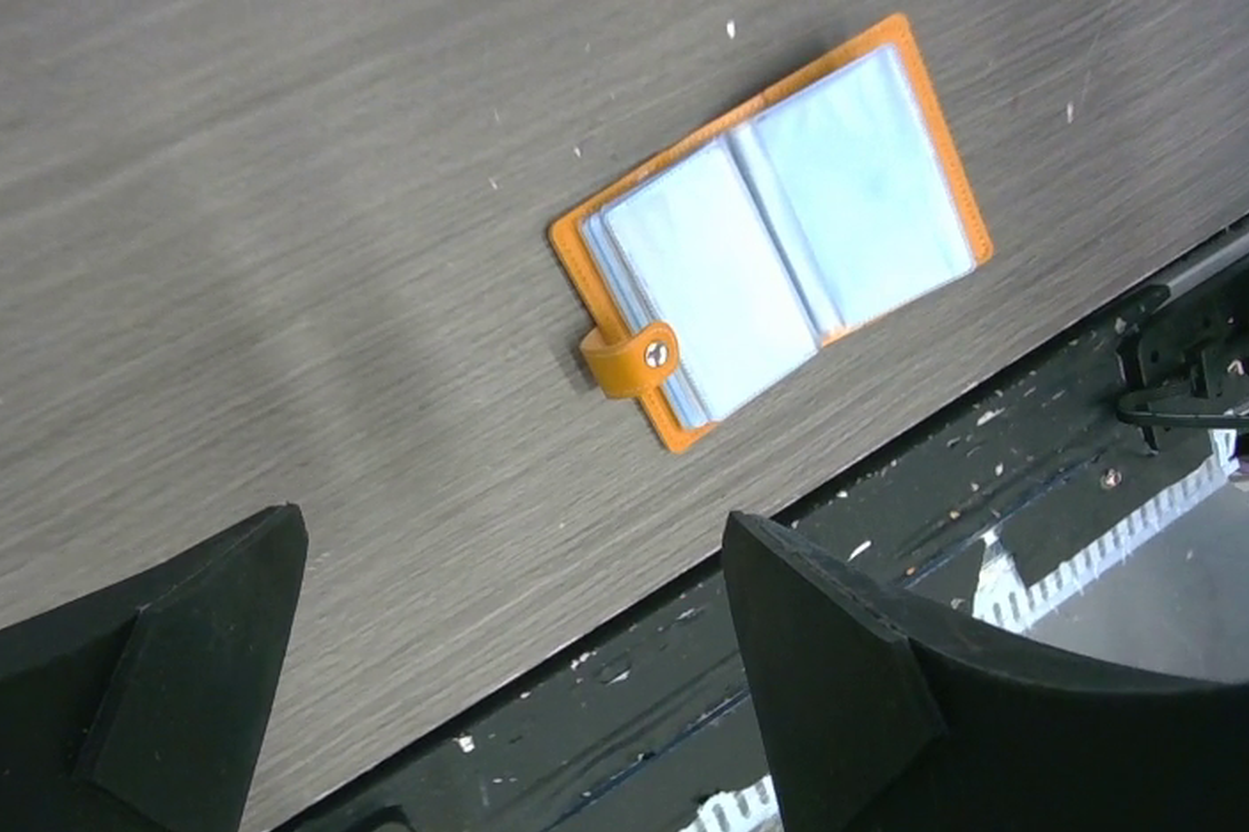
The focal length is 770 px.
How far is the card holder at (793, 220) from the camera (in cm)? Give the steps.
Real size ≈ 16.2 cm
Opposite edges: (584, 356), (946, 130)
Size in pixels = √((946 - 584)² + (356 - 130)²) = 427 px
Depth = focal length × real size / size in pixels = 770 × 16.2 / 427 = 29.2 cm
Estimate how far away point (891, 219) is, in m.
0.29
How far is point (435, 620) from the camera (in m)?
0.29
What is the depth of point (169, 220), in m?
0.24
